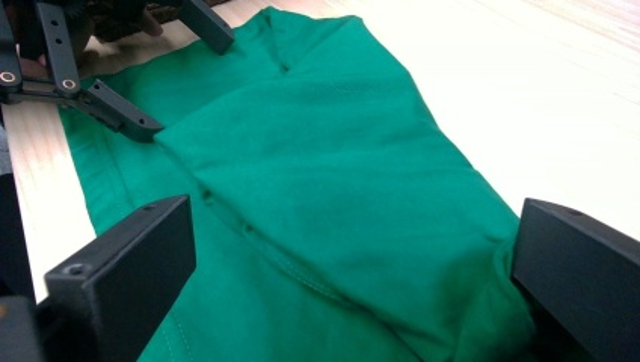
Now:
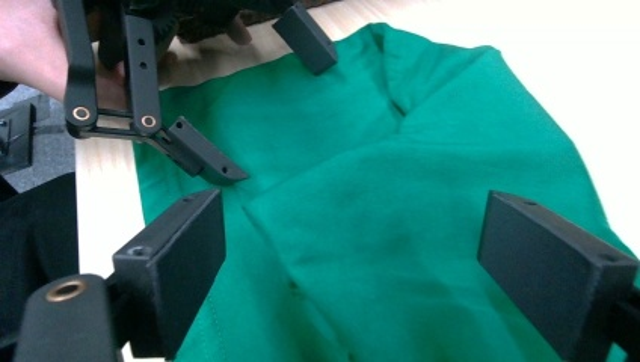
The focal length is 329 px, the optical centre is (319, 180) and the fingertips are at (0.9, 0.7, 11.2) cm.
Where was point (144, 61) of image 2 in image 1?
[58, 37]
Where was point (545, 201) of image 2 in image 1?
[381, 107]
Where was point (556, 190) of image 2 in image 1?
[390, 101]
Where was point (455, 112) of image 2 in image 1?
[326, 63]
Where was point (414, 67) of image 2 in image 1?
[296, 37]
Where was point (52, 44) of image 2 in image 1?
out of view
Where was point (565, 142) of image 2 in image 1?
[402, 71]
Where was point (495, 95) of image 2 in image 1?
[355, 48]
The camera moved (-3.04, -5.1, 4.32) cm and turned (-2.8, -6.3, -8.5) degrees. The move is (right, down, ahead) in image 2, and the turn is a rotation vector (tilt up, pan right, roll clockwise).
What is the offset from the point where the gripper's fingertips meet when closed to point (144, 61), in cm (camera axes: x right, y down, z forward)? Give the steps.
Match in image 1: (58, 37)
Lens distortion: small
Corrected for the turn = (58, 37) rotated by (2.8, 6.3, 8.5) degrees = (130, -4)
Shift in y = -4 - 61 = -65 px
Pixels from centre = -4 - 180 = -184 px
Depth = (focal length × move down - pixels from centre × move ahead) / shift = (329 × (-5.1) - (-184) × 4.32) / (-65) = (-1677.9 - (-794.88)) / (-65) = -883.02 / (-65) = 13.6 cm
Right of the camera = (x - centre x) × depth / focal length = (144 - 319) × 13.6 / 329 = -7.2 cm
Down from the camera = (y - centre y) × depth / focal length = (61 - 180) × 13.6 / 329 = -4.9 cm
From the fingertips = (right, down, depth) - fingertips = (-7.2, -4.9, 13.6) - (0.9, 0.7, 11.2) = (-8.1, -5.6, 2.4) cm
Would the fingertips close on that exact spot? no
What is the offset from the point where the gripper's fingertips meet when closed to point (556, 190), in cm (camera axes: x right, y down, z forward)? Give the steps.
Match in image 1: (390, 101)
Lens distortion: small
Corrected for the turn = (390, 101) rotated by (2.8, 6.3, 8.5) degrees = (443, 96)
Shift in x = 443 - 556 = -113 px
Pixels from centre = 443 - 319 = 124 px
Depth = (focal length × move right - pixels from centre × move ahead) / shift = (329 × (-3.04) - 124 × 4.32) / (-113) = (-1000.16 - 535.68) / (-113) = -1535.84 / (-113) = 13.6 cm
Right of the camera = (x - centre x) × depth / focal length = (556 - 319) × 13.6 / 329 = 9.8 cm
Down from the camera = (y - centre y) × depth / focal length = (190 - 180) × 13.6 / 329 = 0.4 cm
From the fingertips = (right, down, depth) - fingertips = (9.8, 0.4, 13.6) - (0.9, 0.7, 11.2) = (8.9, -0.3, 2.4) cm
Would the fingertips close on that exact spot? no
